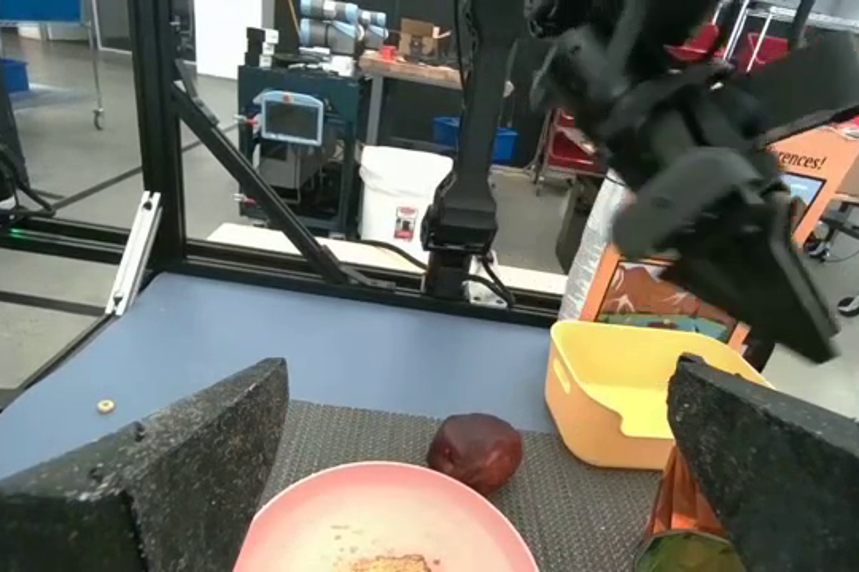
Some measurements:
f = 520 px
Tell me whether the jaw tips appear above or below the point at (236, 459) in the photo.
above

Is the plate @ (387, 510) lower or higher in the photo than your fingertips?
lower

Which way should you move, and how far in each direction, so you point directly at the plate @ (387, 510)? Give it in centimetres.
left 3.8 cm; down 22.8 cm

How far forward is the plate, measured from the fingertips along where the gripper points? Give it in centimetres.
19.8 cm

